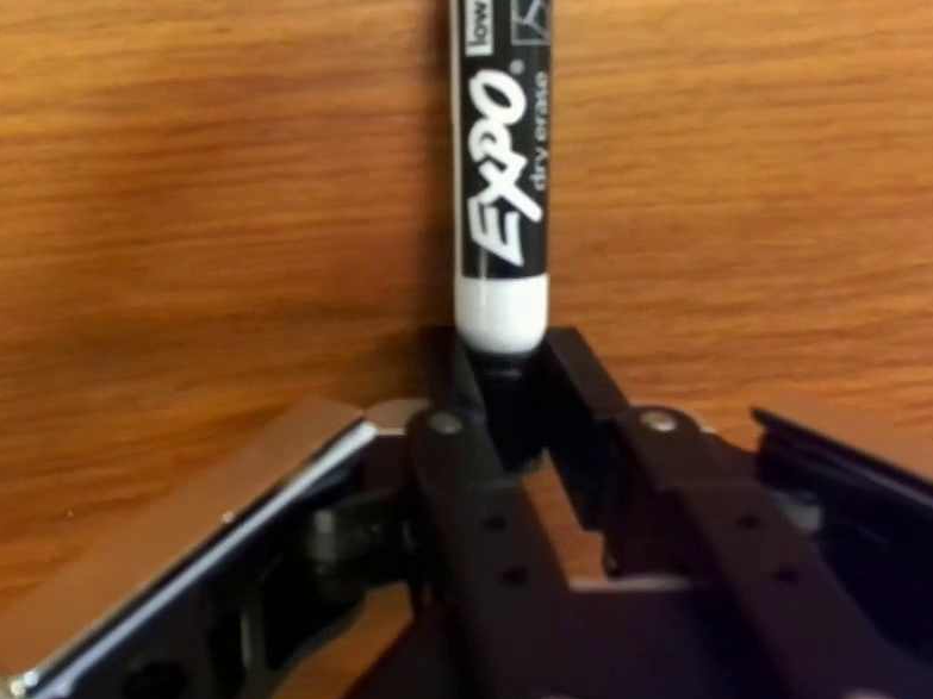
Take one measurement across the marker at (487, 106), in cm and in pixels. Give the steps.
Actual span ≈ 1.7 cm
Edge pixels: (452, 106), (549, 106)
Span in the image = 549 − 452 = 97 px
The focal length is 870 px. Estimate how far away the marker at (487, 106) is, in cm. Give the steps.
Distance from the camera = focal length × actual span / span in the image = 870 × 1.7 / 97 = 15.2 cm
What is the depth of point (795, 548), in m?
0.092
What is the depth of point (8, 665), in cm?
8.3
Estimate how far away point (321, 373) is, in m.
0.182
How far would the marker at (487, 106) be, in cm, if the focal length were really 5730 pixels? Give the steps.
Distance from the camera = focal length × actual span / span in the image = 5730 × 1.7 / 97 = 100.4 cm
